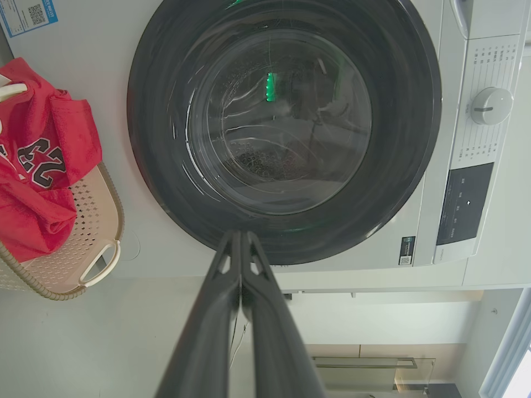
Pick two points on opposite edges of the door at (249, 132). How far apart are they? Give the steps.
Real size ≈ 46.3 cm
Edges: (129, 132), (429, 132)
Size in the image = 429 - 129 = 300 px
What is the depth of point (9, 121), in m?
0.360
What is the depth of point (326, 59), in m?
0.421
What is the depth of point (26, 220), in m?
0.397
